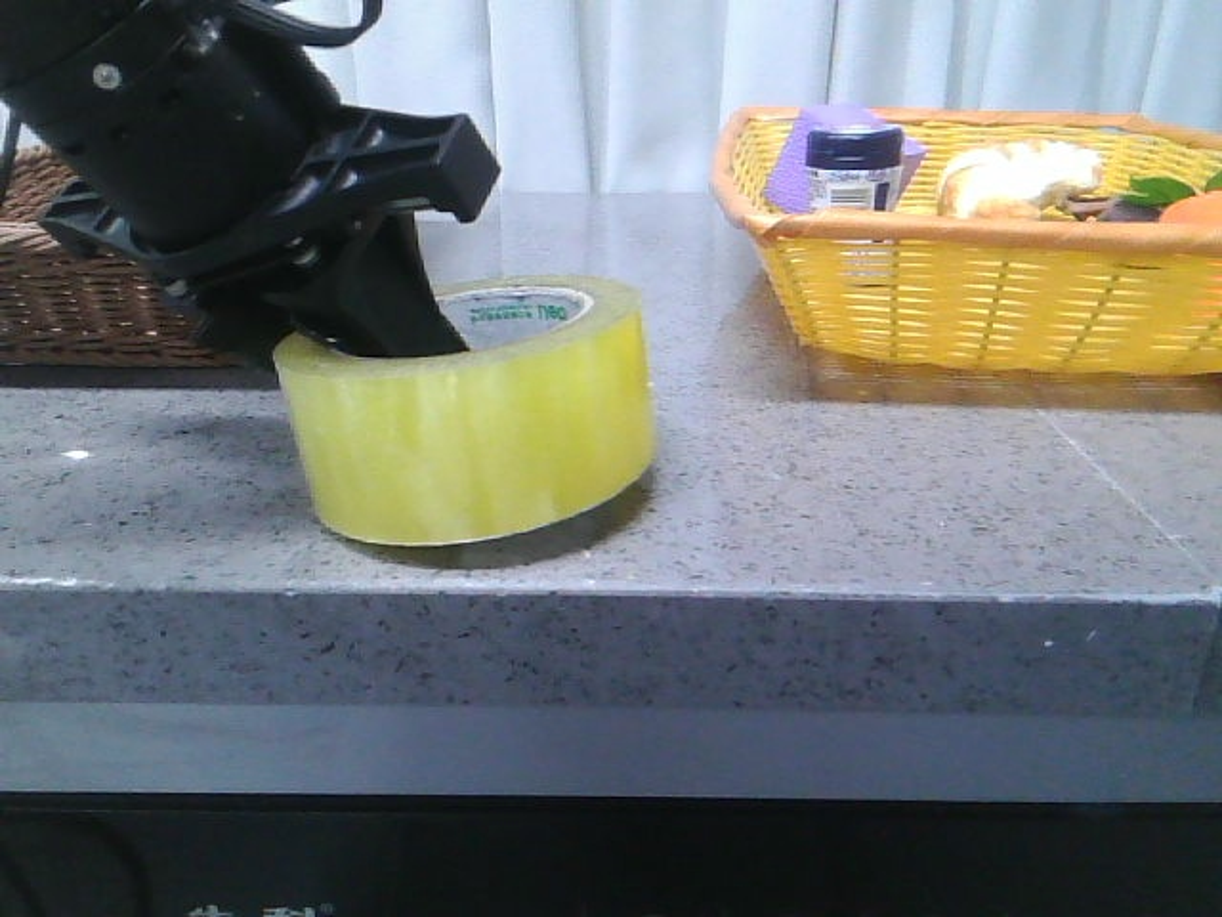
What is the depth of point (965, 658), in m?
0.257
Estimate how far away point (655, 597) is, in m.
0.252
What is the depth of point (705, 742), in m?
0.295
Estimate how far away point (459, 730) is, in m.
0.295
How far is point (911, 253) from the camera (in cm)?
33.7
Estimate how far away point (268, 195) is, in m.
0.246
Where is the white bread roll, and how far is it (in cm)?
(1005, 180), 58.1 cm
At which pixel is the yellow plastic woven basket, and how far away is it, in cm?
(925, 287), 34.7 cm
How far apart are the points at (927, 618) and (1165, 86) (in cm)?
74.8
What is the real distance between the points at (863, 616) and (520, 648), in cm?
9.4
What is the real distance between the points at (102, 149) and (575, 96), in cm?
63.8
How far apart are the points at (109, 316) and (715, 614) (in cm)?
28.4
